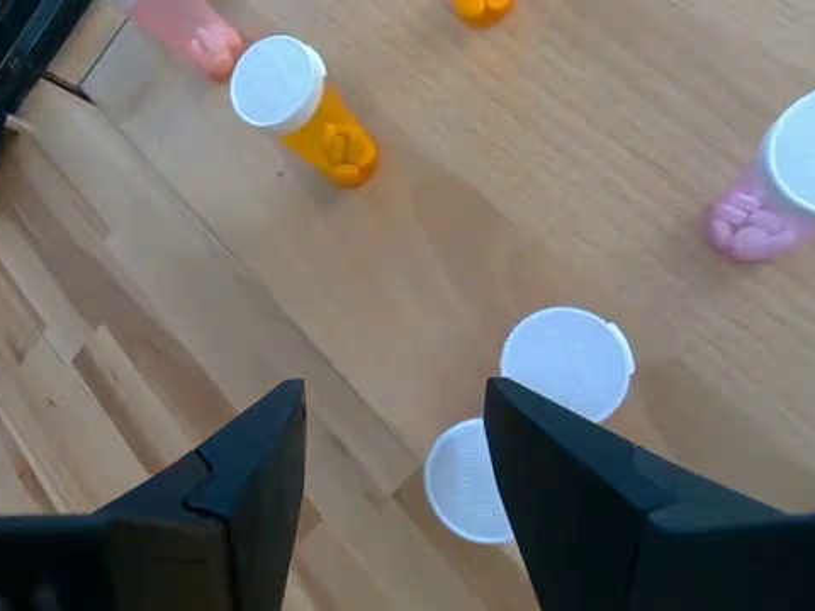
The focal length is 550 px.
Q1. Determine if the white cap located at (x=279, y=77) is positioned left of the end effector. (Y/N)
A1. Y

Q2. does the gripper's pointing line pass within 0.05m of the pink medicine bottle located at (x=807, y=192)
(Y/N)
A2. N

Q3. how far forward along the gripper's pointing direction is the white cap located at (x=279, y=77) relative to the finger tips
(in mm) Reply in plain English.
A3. The remaining forward travel before the fingers are even with the white cap located at (x=279, y=77) is 65mm.

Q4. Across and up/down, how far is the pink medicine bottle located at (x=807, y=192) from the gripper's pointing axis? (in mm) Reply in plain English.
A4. The in-plane displacement from the gripper axis to the pink medicine bottle located at (x=807, y=192) amounts to 76mm to the right and 40mm up.

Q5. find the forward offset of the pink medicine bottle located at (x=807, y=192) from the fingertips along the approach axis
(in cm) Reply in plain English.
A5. The remaining forward travel before the fingers are even with the pink medicine bottle located at (x=807, y=192) is 0.9cm.

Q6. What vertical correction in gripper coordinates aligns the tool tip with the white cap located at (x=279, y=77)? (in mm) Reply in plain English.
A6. For the arm to point straight at the white cap located at (x=279, y=77), its up/down shift in the tool frame is 62mm up.

